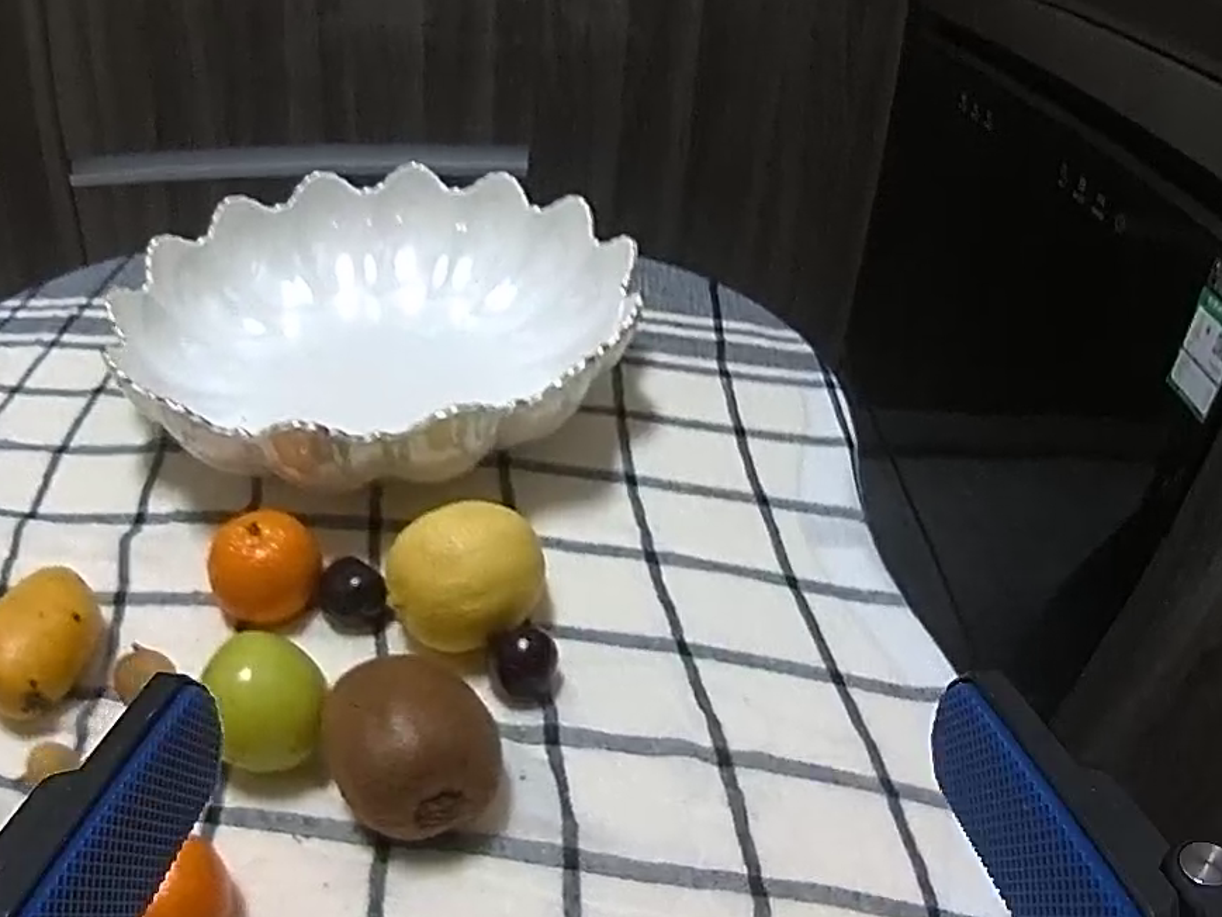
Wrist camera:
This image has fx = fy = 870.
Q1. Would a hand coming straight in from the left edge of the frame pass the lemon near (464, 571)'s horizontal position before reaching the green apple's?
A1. no

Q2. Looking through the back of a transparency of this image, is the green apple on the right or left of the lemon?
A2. right

